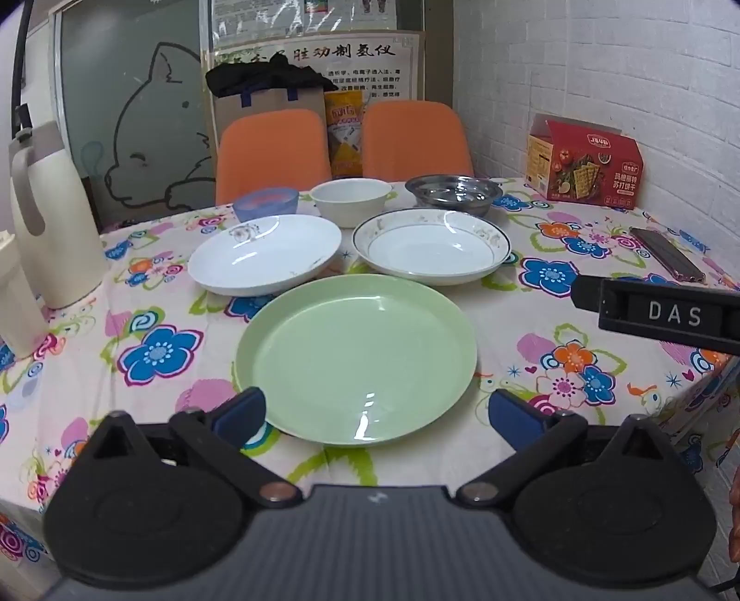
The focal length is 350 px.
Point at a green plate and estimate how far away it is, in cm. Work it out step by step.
Pixel: (355, 358)
Edge pixels: (234, 360), (477, 360)
Apparent size = 477 − 234 = 243 px
True size ≈ 17.9 cm
Depth = focal length × true size ÷ apparent size = 350 × 17.9 ÷ 243 = 25.8 cm
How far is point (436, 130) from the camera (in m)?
1.02
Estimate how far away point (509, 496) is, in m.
0.06
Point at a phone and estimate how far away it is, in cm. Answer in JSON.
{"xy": [669, 254], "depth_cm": 39.1}
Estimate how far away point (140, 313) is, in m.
0.32
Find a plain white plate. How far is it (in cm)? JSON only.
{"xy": [263, 254], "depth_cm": 40.6}
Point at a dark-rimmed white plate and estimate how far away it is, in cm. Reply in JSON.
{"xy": [433, 247], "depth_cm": 41.6}
